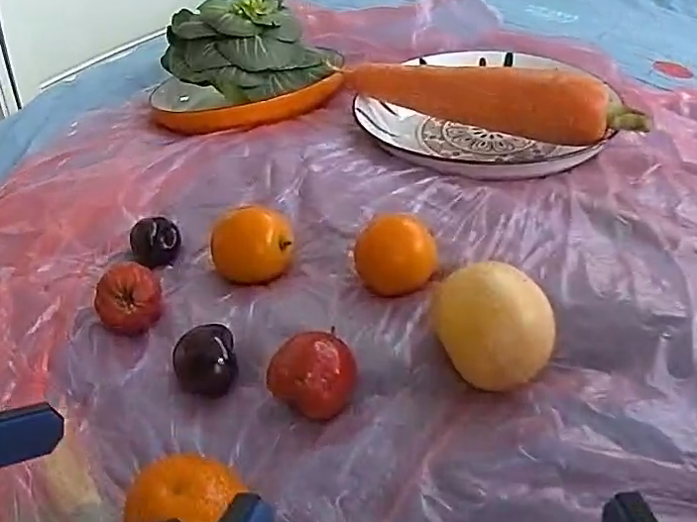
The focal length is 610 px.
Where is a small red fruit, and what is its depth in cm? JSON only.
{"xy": [308, 372], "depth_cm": 22.4}
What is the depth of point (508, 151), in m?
0.375
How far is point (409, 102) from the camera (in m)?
0.398
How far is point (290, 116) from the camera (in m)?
0.445
